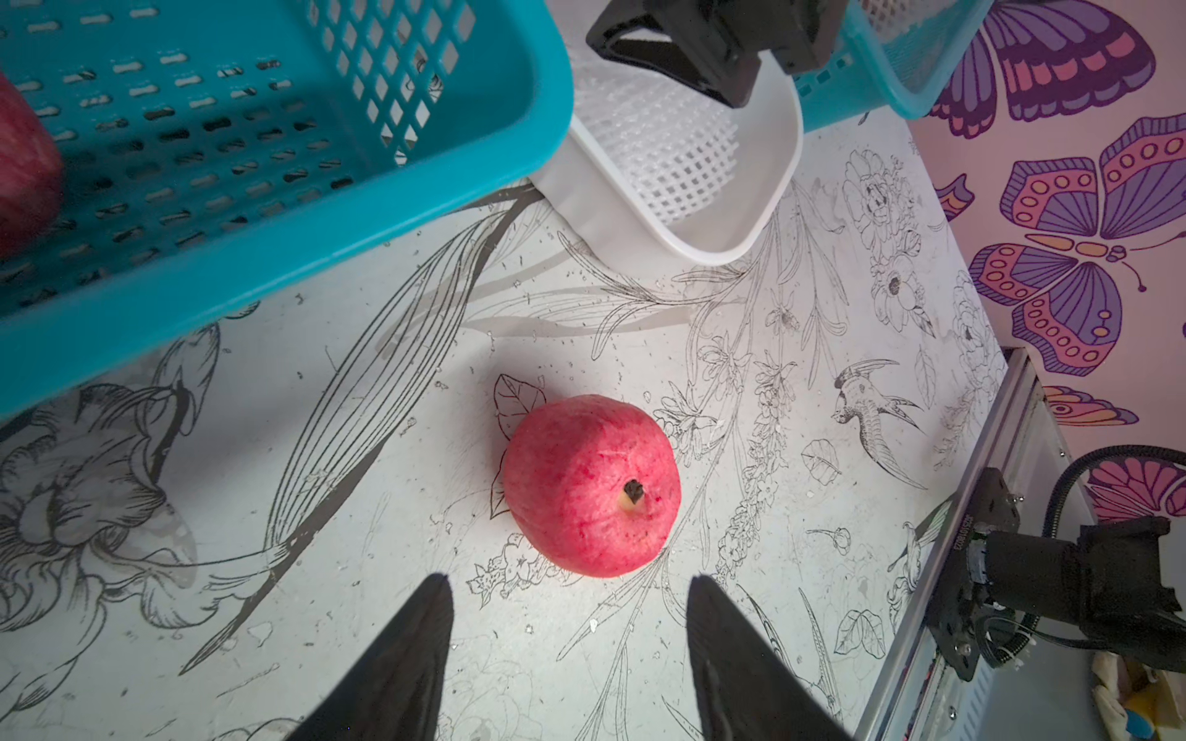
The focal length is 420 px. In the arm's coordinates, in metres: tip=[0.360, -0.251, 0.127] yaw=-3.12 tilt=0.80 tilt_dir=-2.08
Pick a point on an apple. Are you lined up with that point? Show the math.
Apple: at (590, 474)
Going straight down, the gripper lands at: (461, 525)
Gap right in the picture ≈ 0.031 m
Gap up in the picture ≈ 0.023 m
Picture right, in the arm's axes = (cos(yaw), sin(yaw)) = (cos(-3.12), sin(-3.12)) = (-1.000, -0.022)
Picture up, in the arm's axes = (-sin(yaw), cos(yaw)) = (0.022, -1.000)
Move = gap right * picture right + gap up * picture up = 0.031 * (-1.000, -0.022) + 0.023 * (0.022, -1.000) = (-0.030, -0.024) m
Goal = tip + move = (0.360, -0.251) + (-0.030, -0.024) = (0.330, -0.275) m
Length of the move = sqrt((-0.030)^2 + (-0.024)^2) = 0.038 m
Lined up (within 0.02 m)? 0.038 >= 0.02, so no
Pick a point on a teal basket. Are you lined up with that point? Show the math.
Teal basket: at (265, 132)
Going straight down, the gripper lands at: (461, 525)
Gap right in the picture ≈ -0.092 m
Gap up in the picture ≈ 0.157 m
Picture right, in the arm's axes = (cos(yaw), sin(yaw)) = (cos(-3.12), sin(-3.12)) = (-1.000, -0.022)
Picture up, in the arm's axes = (-sin(yaw), cos(yaw)) = (0.022, -1.000)
Move = gap right * picture right + gap up * picture up = -0.092 * (-1.000, -0.022) + 0.157 * (0.022, -1.000) = (0.095, -0.155) m
Goal = tip + move = (0.360, -0.251) + (0.095, -0.155) = (0.455, -0.406) m
Length of the move = sqrt(0.095^2 + (-0.155)^2) = 0.182 m
Lined up (within 0.02 m)? 0.182 >= 0.02, so no
